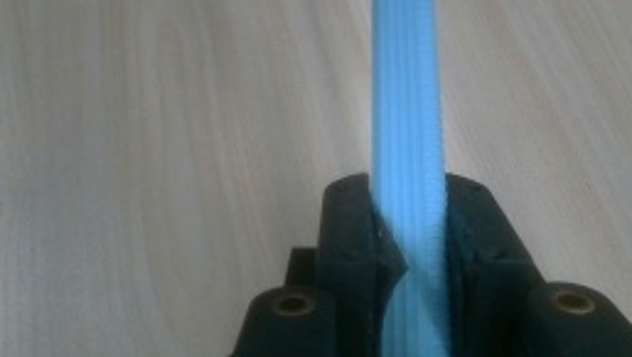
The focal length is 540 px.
From where the picture was taken, pixel (269, 124) is about 18 cm away.
The range from the camera to the stick at (409, 72) is 9 cm.
The z-distance from the camera to pixel (527, 97) is 18 cm.
The distance between the lens and pixel (195, 18) is 20 cm.
Between pixel (158, 60) and pixel (404, 171), the one lying at greater depth is pixel (158, 60).
The photo places pixel (335, 249) at a depth of 7 cm.
